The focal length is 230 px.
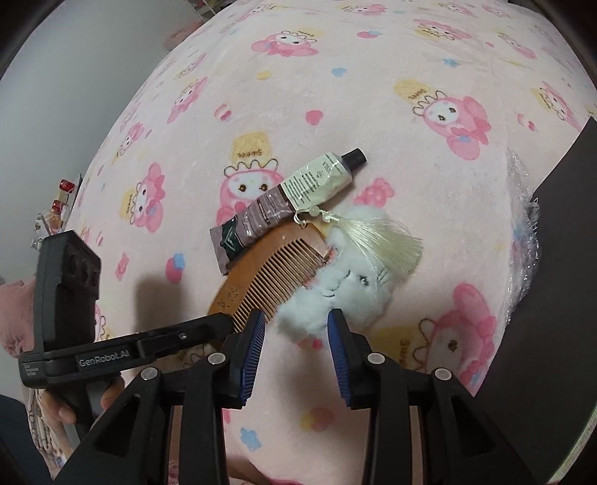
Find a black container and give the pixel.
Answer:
(552,298)

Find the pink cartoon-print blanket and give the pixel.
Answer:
[336, 93]

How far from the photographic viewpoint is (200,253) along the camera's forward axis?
201 mm

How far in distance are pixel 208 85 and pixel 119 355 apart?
0.319 m

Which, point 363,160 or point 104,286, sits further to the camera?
point 104,286

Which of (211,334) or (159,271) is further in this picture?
(159,271)

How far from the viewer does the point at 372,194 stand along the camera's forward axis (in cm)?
15.7

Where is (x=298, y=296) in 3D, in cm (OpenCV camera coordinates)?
(0.2, 2.8, 15.2)

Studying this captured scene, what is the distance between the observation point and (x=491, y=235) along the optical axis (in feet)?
0.389

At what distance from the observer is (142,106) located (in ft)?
1.140

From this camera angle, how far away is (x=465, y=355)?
0.111m

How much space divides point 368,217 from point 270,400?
0.151 metres

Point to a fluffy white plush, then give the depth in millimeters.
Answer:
(347,287), 137 millimeters

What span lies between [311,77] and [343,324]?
0.238 meters

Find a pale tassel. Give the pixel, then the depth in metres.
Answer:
(384, 239), 0.133 metres

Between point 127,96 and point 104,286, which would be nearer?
point 104,286

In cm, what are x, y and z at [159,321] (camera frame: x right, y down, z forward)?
(-14.1, 7.0, 20.2)

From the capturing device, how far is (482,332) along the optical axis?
4.32 inches

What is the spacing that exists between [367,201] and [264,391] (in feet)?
0.532

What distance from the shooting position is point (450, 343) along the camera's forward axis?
117mm

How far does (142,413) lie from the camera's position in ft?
0.144
